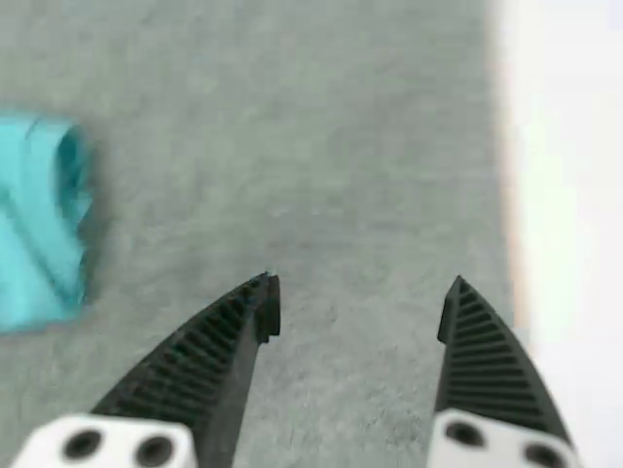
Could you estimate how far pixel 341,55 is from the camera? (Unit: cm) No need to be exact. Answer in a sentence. Measured from the camera, pixel 341,55 is 33cm away.
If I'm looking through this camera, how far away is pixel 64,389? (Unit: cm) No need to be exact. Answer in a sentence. The distance from the camera to pixel 64,389 is 26cm.
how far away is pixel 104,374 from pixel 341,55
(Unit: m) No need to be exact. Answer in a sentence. Going straight from pixel 341,55 to pixel 104,374 covers 0.27m.
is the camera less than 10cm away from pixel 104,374 Nope.
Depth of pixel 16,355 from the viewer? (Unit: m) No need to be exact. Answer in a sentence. Pixel 16,355 appears at a camera distance of 0.25m.
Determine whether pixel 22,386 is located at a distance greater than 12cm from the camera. Yep.
